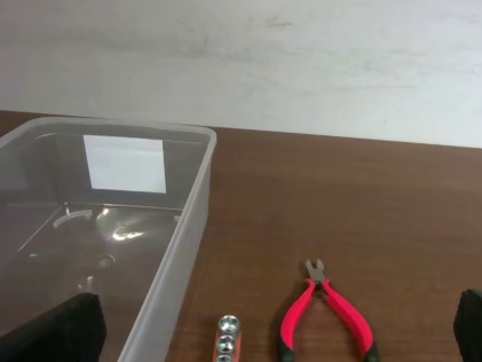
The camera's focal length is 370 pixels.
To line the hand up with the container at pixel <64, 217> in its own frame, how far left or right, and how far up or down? 23.1cm left, 13.7cm down.
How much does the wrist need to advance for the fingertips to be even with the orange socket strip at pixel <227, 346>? 10.9cm.
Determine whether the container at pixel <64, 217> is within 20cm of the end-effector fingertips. No.
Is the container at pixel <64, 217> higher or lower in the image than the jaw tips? Higher.
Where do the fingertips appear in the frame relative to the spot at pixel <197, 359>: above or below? Above.
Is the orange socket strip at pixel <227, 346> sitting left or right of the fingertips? Left.
